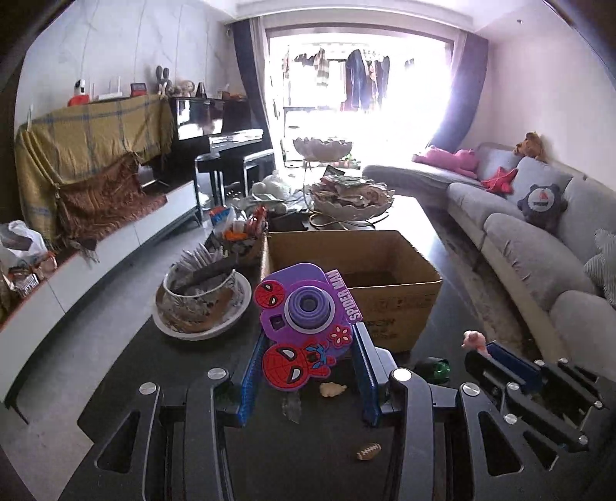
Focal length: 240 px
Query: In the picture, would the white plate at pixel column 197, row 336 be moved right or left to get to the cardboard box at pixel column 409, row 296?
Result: Right
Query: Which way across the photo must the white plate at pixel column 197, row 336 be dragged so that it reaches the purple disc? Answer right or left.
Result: Right
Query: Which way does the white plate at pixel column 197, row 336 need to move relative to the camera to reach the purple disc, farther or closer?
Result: Closer
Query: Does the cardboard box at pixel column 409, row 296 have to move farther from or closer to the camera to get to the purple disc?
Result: Closer
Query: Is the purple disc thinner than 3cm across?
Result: Yes
